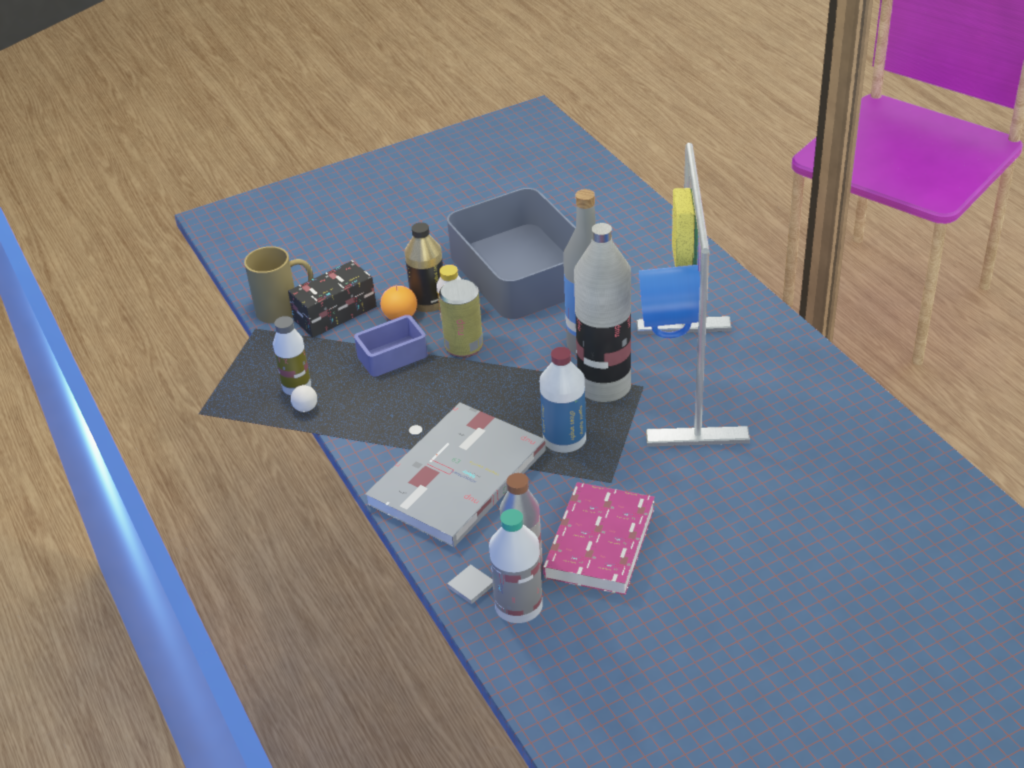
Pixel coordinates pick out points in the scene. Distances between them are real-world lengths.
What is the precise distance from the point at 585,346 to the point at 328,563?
119.2cm

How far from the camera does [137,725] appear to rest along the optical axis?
9.587 feet

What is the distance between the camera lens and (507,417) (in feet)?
7.588

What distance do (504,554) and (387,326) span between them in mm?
656

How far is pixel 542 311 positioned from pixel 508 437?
0.351 m

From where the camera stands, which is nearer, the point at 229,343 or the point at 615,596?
the point at 615,596

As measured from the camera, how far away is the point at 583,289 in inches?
86.35

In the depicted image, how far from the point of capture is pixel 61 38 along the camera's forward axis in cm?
525.0

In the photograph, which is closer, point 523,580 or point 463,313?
point 523,580

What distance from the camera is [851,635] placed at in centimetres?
194.5

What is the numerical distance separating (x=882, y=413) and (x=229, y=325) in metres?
2.135

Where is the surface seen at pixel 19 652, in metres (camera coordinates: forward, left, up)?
(3.083, 1.061, -0.578)

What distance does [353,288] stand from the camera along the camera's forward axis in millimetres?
2494

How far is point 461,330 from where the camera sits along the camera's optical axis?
7.838 feet

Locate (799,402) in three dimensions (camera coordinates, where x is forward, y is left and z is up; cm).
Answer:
(230.2, -46.2, -3.0)

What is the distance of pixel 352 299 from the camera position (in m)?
2.506

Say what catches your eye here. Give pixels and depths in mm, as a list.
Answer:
- bottle (563,403): 2176 mm
